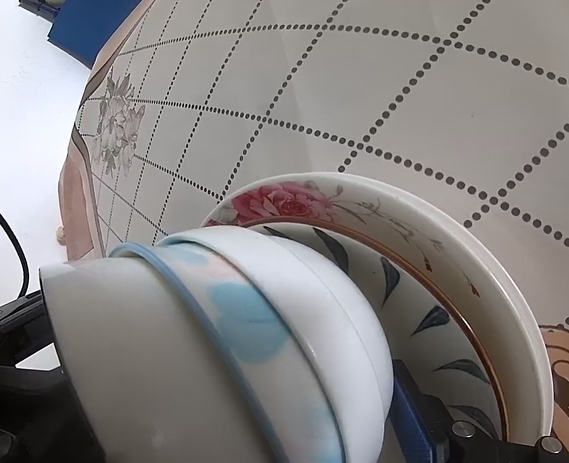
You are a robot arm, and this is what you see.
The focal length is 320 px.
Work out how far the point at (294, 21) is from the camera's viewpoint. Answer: 14.9 cm.
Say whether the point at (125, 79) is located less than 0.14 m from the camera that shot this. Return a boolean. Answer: False
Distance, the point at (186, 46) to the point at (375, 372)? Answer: 25.5 cm.
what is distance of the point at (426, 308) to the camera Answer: 9.8 cm.
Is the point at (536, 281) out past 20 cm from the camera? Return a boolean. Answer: False
